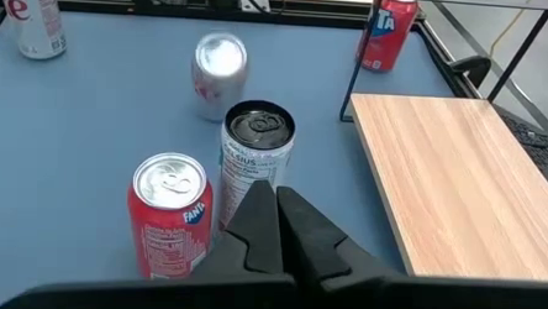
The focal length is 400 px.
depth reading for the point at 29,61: 55.5 cm.
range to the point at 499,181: 45.6 cm.
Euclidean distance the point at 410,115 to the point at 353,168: 10.0 cm.
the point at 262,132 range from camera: 30.0 cm.
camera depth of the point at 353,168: 50.1 cm.
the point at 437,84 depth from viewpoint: 65.9 cm.
